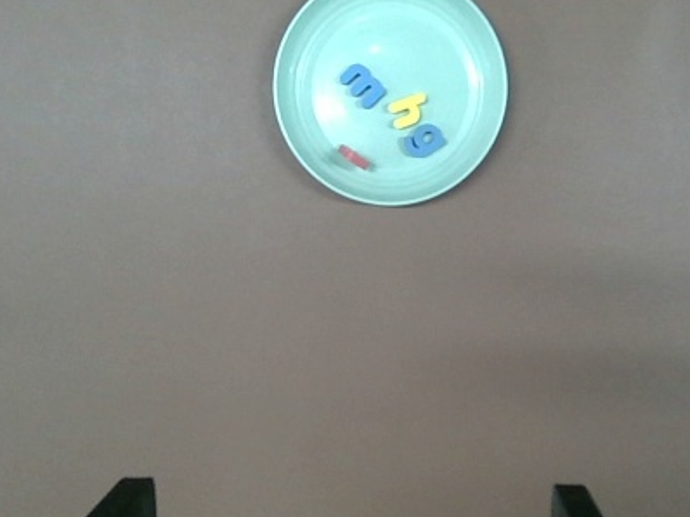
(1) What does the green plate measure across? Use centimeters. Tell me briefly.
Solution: Looks like 20.0 centimeters.
